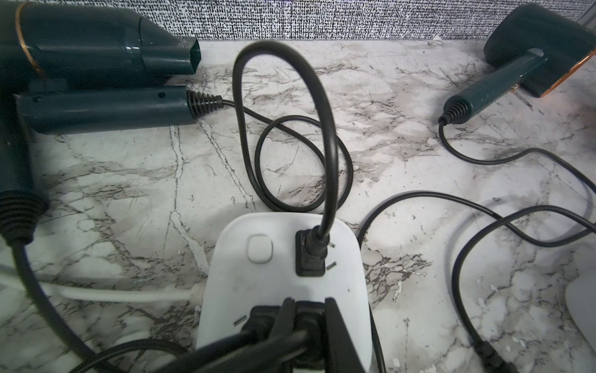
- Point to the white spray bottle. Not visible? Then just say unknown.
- unknown
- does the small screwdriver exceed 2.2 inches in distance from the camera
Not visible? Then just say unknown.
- unknown
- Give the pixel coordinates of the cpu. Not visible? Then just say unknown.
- unknown
